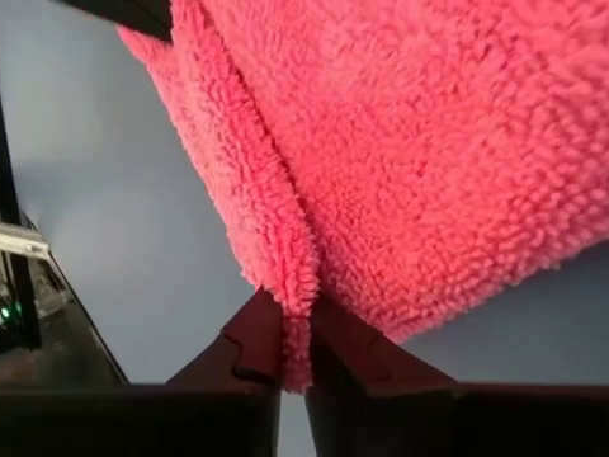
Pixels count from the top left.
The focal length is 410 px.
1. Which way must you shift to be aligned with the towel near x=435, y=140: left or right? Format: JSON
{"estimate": "right"}
